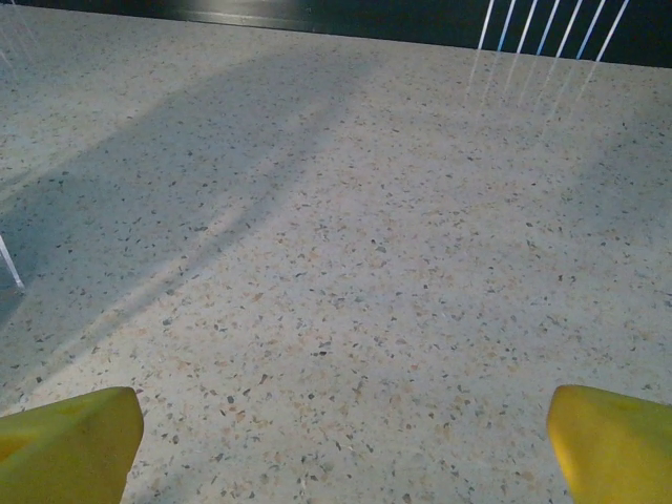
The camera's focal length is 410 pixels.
**Question:** distance from camera to the point at x=586, y=128? No need to be exact.
**Answer:** about 31 centimetres

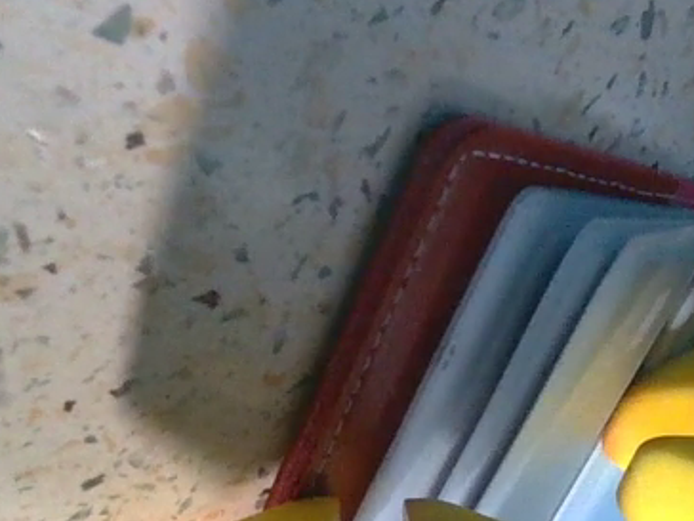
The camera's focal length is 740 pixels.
**Question:** distance from camera to the point at x=534, y=121? No need to be exact.
**Answer:** about 9 centimetres

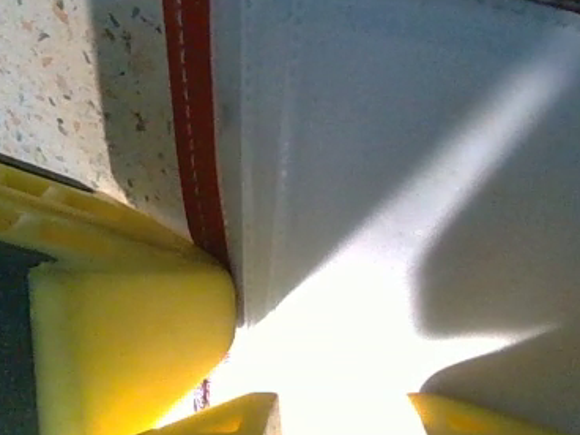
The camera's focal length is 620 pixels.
**Question:** distance from camera to the point at x=248, y=282? No need to be exact.
**Answer:** about 11 centimetres

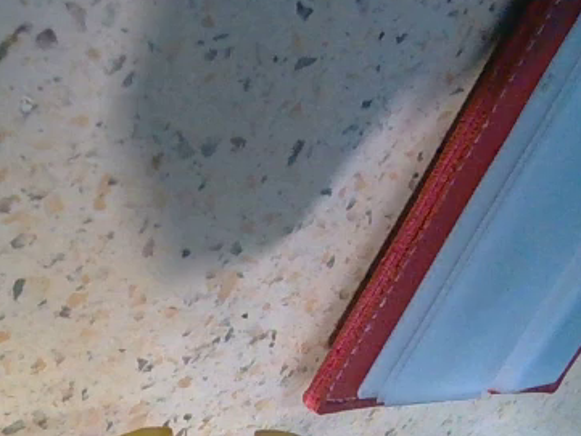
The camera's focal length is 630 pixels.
**Question:** distance from camera to the point at x=512, y=298? No need to be exact.
**Answer:** about 16 centimetres

